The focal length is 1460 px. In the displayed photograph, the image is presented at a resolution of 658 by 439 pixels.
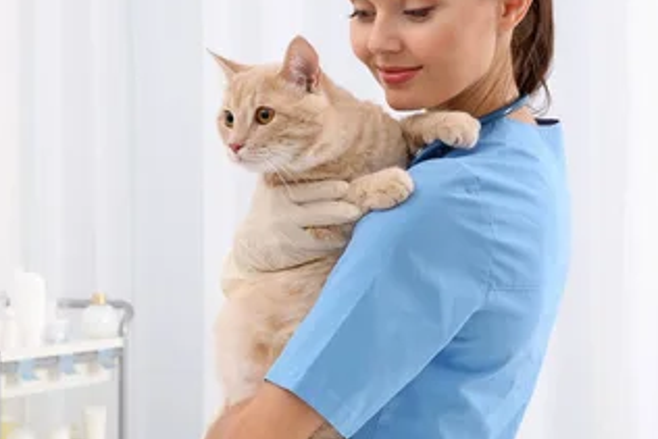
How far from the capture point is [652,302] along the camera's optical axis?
303 centimetres

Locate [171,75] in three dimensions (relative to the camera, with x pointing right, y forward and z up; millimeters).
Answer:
(-380, 3550, 347)

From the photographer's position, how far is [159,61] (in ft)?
11.7

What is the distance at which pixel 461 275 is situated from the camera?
1.11 metres

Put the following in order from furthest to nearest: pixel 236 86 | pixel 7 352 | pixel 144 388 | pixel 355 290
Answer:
pixel 144 388 > pixel 7 352 > pixel 236 86 > pixel 355 290

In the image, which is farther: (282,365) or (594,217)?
(594,217)

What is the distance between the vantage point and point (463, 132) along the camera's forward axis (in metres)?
1.19

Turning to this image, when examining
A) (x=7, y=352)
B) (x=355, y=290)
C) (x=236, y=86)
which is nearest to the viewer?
(x=355, y=290)

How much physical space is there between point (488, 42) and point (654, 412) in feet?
6.52

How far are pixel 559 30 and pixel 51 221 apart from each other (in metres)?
1.35

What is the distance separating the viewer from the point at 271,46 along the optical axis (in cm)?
335

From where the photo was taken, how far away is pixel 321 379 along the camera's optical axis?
1.09m

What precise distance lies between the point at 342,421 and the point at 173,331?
98.0 inches

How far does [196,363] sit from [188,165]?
1.56 feet

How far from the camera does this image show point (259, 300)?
1246mm

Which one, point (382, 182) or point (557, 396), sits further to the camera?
point (557, 396)

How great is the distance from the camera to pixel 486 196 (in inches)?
44.1

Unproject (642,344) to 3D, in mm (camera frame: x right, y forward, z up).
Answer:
(652, 3029, -260)

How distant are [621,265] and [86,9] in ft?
4.77

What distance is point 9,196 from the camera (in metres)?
3.63

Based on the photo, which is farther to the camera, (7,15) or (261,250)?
(7,15)

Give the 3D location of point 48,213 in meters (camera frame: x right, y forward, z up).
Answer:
(-0.69, 3.63, 0.02)

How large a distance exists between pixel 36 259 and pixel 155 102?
49 centimetres
